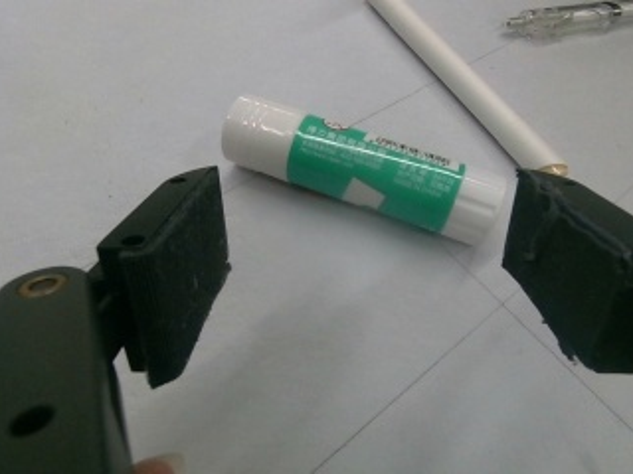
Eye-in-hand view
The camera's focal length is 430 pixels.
Prompt: Can you tell whether the glue stick is broader than 2 in?
Response: No.

Prompt: Ignoring perspective, which is bigger, the green label or the glue stick?
Response: glue stick

Prompt: I need the width of the green label. Measure in inches. Roughly is fine. Just the number.
Response: 1

Prompt: Camera distance of the green label, in inches? Roughly is fine. Just the number.
Response: 6

